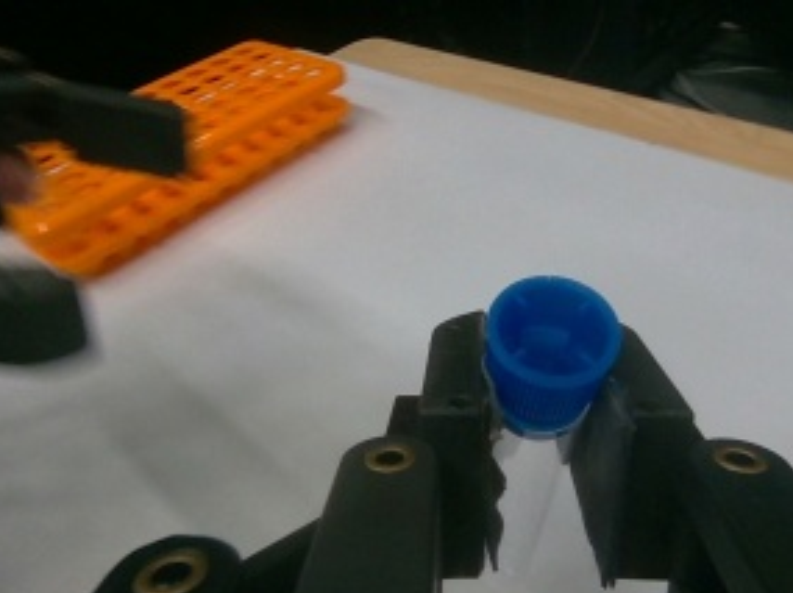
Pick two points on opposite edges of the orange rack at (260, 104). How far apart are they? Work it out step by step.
True size ≈ 24.0 cm
Opposite edges: (19, 237), (337, 64)
Size in pixels = √((337 - 19)² + (237 - 64)²) = 362 px
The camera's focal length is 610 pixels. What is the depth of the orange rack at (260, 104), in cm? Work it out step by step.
Depth = focal length × true size / size in pixels = 610 × 24.0 / 362 = 40.4 cm
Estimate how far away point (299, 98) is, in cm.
43.0
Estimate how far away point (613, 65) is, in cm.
155.5
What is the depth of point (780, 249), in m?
0.328
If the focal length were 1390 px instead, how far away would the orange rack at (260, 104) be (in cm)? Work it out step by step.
Depth = focal length × true size / size in pixels = 1390 × 24.0 / 362 = 92.2 cm
